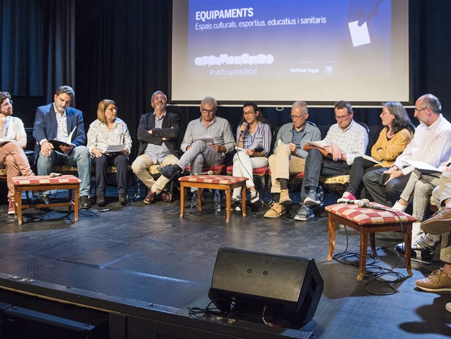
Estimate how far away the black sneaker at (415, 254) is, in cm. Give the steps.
Opposite edges: (396, 246), (432, 258)
Physical size parallel to the image plane ≈ 25.7 cm
Apparent size = √((432 - 396)² + (258 - 246)²) = 38 px
Focal length ≈ 500 px
Distance from the camera = focal length × physical size / apparent size = 500 × 25.7 / 38 = 338.2 cm
